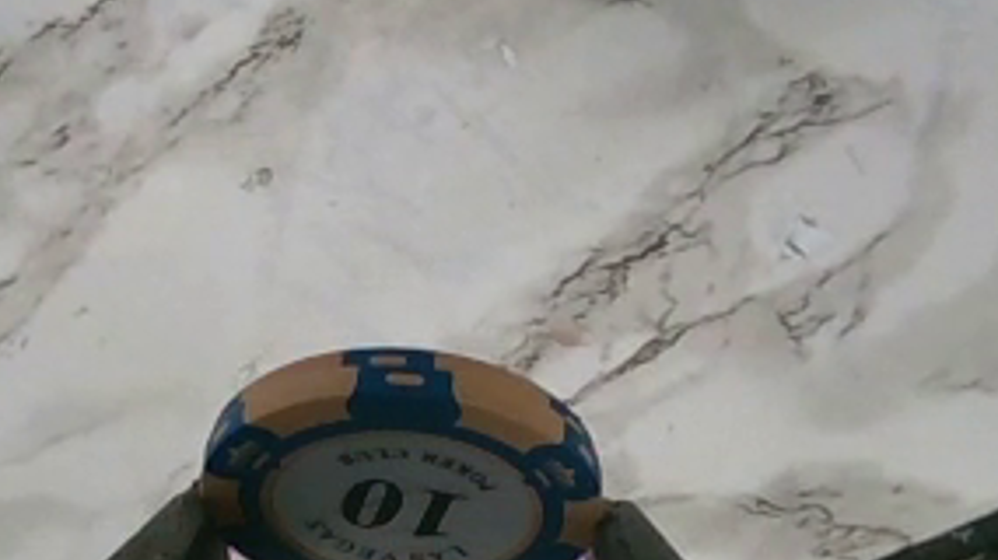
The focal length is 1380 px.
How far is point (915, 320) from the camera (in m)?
0.278
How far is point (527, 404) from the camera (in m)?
0.125
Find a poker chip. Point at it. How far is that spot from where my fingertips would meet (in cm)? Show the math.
Where the fingertips would meet: pixel (412, 533), depth ≈ 14.9 cm
Poker chip: pixel (372, 474), depth ≈ 13.0 cm
Forward = object depth - fingertip depth = 13.0 - 14.9 = -1.9 cm
Right of the fingertips ≈ -0.3 cm
Down from the fingertips ≈ -0.8 cm
Straight-line distance = √(forward² + right² + down²) = √((-1.9)² + (-0.3)² + (-0.8)²) = 2.1 cm
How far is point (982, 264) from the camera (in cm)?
27.1
